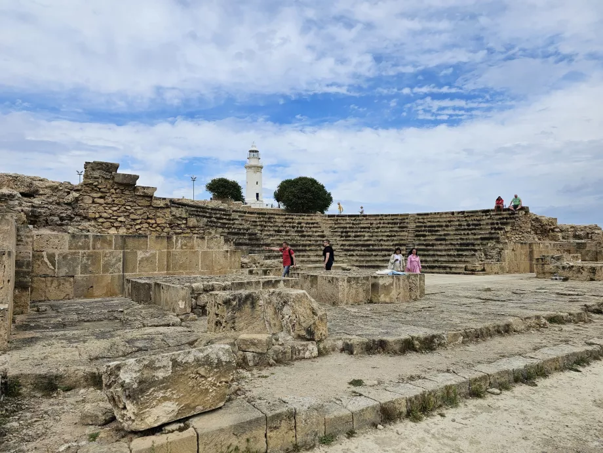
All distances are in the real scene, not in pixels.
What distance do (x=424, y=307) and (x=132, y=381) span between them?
229 inches

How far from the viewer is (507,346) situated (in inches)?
201

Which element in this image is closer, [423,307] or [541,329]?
[541,329]

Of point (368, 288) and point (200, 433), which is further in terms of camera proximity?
point (368, 288)

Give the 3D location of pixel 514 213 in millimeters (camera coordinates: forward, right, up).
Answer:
(20422, 10641, 639)

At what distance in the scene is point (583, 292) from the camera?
9.62m

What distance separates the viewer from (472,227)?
20.8 metres

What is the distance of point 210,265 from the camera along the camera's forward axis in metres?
10.4

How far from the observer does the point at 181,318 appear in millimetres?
5770

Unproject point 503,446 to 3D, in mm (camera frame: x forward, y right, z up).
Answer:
(2801, 1383, -1509)

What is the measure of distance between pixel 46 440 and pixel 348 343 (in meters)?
2.94

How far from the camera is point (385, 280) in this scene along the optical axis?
795cm

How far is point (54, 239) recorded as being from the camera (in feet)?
25.8

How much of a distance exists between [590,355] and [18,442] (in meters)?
5.70

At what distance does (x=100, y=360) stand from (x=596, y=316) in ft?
26.5

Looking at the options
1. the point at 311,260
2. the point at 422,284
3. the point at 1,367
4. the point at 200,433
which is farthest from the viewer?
the point at 311,260

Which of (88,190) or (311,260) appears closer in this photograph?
(88,190)

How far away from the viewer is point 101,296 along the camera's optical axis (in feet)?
27.2

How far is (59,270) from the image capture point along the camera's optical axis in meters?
7.87

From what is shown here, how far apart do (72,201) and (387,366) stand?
8.73 meters

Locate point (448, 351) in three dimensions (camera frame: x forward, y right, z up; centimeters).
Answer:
(478, 172, -146)

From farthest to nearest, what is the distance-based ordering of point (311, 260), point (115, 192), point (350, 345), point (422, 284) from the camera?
point (311, 260), point (115, 192), point (422, 284), point (350, 345)

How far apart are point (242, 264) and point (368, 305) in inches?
265
